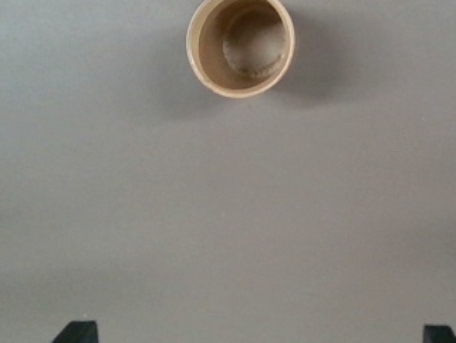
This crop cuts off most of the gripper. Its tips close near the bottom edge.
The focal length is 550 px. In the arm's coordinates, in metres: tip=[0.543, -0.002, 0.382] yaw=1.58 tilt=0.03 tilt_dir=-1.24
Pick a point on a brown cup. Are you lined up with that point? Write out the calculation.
Brown cup: pixel (239, 30)
Where the gripper would land: (299, 147)
Error right in the picture ≈ -0.056 m
Error up in the picture ≈ 0.114 m
Picture right, in the arm's axes = (cos(yaw), sin(yaw)) = (cos(1.58), sin(1.58)) = (-0.009, 1.000)
Picture up, in the arm's axes = (-sin(yaw), cos(yaw)) = (-1.000, -0.009)
Move = error right · picture right + error up · picture up = -0.056 · (-0.009, 1.000) + 0.114 · (-1.000, -0.009) = (-0.113, -0.057) m
Target = tip + move = (0.543, -0.002) + (-0.113, -0.057) = (0.430, -0.059) m
Length of the move = √((-0.113)² + (-0.057)²) = 0.127 m
Lined up (within 0.02 m)? 0.127 ≥ 0.02, so no
